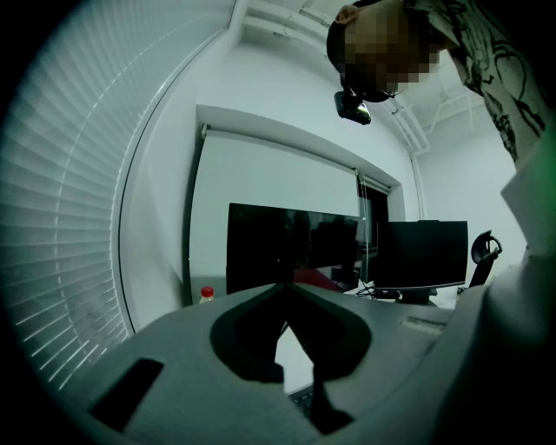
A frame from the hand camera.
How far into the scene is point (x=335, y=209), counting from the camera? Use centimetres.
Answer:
96.0 cm
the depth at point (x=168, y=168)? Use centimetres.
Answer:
40.0 cm
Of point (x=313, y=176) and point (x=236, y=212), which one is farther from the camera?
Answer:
point (x=313, y=176)
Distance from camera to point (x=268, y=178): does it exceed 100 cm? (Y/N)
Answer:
N
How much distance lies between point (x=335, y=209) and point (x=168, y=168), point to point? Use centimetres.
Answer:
103.1 cm
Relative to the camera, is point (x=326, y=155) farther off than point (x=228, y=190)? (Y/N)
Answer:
Y
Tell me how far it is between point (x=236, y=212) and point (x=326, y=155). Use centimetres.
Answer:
91.0 cm
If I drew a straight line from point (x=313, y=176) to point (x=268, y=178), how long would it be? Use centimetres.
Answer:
34.1 cm
